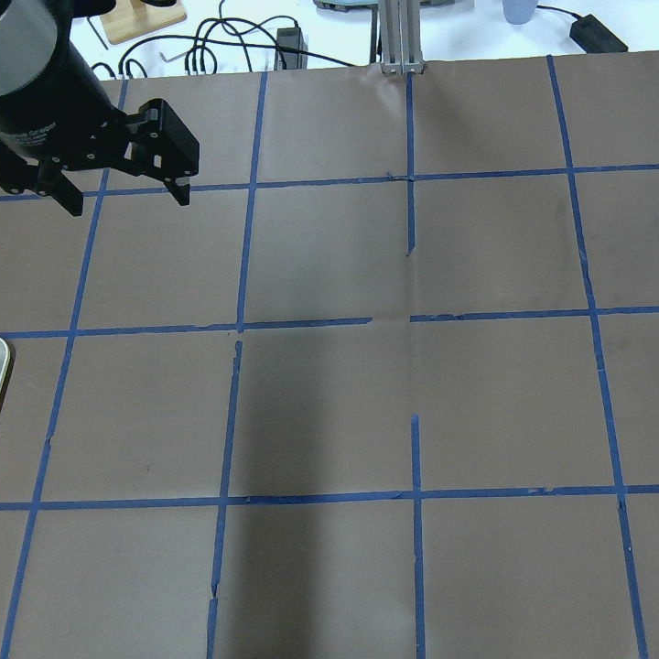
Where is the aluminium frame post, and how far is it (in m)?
(400, 20), 0.971 m
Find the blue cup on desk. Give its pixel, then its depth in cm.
(518, 12), 118.5 cm
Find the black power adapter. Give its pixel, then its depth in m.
(591, 36), 1.155 m
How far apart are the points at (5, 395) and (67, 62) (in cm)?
63.7
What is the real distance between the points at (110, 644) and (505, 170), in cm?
81.9
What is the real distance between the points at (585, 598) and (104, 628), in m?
0.554
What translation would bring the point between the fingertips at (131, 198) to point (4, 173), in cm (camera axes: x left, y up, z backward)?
6.6, 0.5, 6.7
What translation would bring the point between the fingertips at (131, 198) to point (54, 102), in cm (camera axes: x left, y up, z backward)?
-1.7, 2.7, 15.2
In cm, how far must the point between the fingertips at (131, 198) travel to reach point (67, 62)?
16.2
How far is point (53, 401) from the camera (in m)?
0.864
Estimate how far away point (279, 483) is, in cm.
79.9
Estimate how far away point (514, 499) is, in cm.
77.5
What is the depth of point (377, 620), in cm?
72.4
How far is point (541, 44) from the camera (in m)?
1.179
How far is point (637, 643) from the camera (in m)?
0.708
